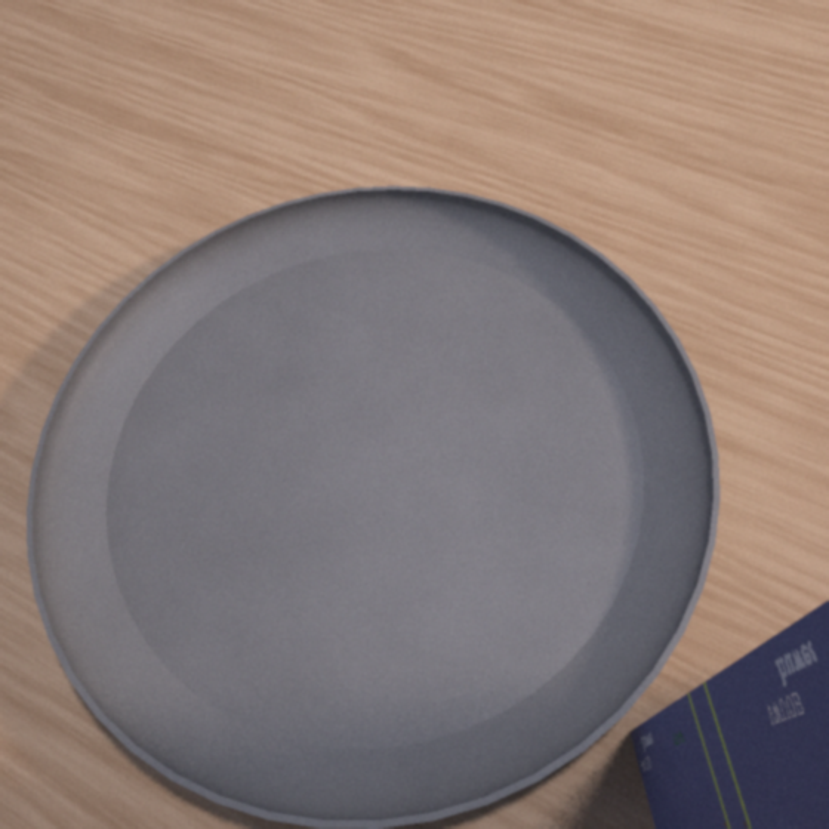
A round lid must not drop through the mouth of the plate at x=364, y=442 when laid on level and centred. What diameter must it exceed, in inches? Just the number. 9
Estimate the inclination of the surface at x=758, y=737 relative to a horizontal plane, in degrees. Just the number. 90
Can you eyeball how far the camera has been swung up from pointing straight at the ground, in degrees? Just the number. 28
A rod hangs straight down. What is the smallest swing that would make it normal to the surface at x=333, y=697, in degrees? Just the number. 0
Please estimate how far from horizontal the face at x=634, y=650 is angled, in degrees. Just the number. 28
